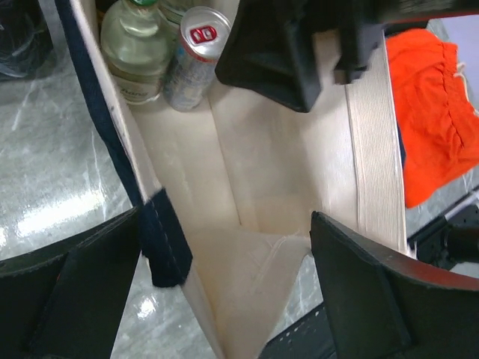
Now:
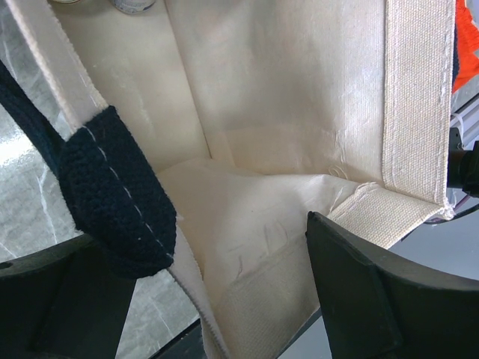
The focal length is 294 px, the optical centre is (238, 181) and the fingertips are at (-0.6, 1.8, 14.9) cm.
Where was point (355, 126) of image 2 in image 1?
[337, 195]
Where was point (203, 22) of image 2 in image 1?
[236, 117]
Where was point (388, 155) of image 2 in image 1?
[362, 215]
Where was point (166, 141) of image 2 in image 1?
[202, 207]
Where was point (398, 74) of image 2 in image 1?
[363, 157]
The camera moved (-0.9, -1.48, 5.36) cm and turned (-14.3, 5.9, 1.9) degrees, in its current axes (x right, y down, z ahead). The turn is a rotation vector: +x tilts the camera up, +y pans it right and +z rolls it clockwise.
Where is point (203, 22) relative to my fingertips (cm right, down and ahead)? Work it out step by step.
Match in image 1: (236, 117)
Lens distortion: small, but there's too little parallax to triangulate reliably
Depth by eye: about 26.9 cm
Right of the camera: about -3.3 cm
Down from the camera: about -14.7 cm
Offset = (right, down, depth) - fingertips = (-3.3, -14.7, 26.9) - (-0.6, 1.8, 14.9) = (-2.7, -16.5, 12.0) cm
Between the fingers? no
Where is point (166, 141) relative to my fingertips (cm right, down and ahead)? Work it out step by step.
Match in image 1: (202, 207)
Lens distortion: small
Without the rotation = (202, 207) rotated by (14.3, -5.9, -1.9) degrees = (170, 135)
Shift in y = 135 - 141 = -6 px, too small to triangulate
Depth by eye: about 31.4 cm
Right of the camera = (x - centre x) * depth / focal length = (166 - 238) * 31.4 / 294 = -7.7 cm
Down from the camera = (y - centre y) * depth / focal length = (141 - 181) * 31.4 / 294 = -4.3 cm
Offset = (right, down, depth) - fingertips = (-7.7, -4.3, 31.4) - (-0.6, 1.8, 14.9) = (-7.1, -6.1, 16.5) cm
Between the fingers? no
